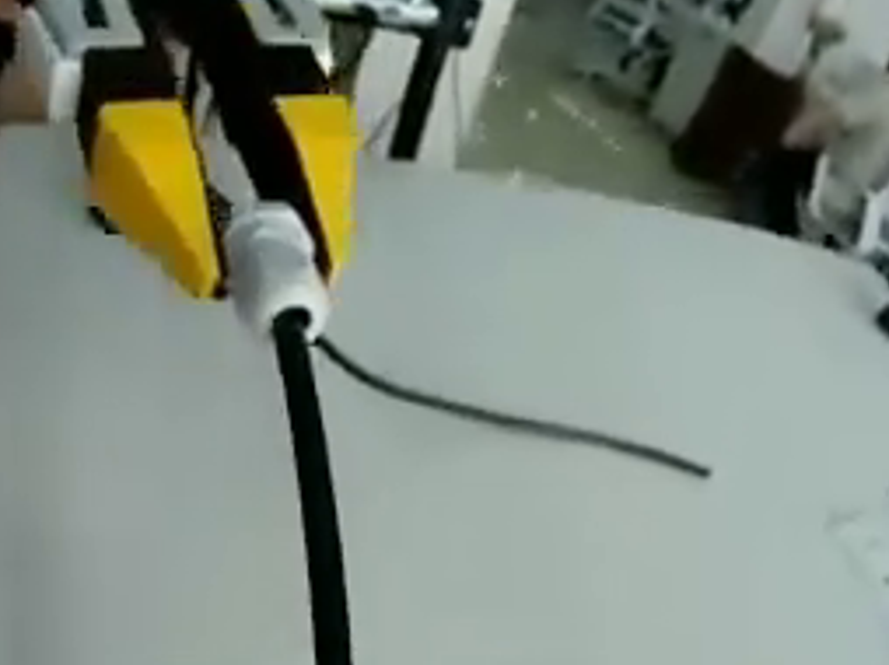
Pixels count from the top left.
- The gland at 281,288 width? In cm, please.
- ~1.9 cm.
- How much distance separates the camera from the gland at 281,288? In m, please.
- ~0.149 m.
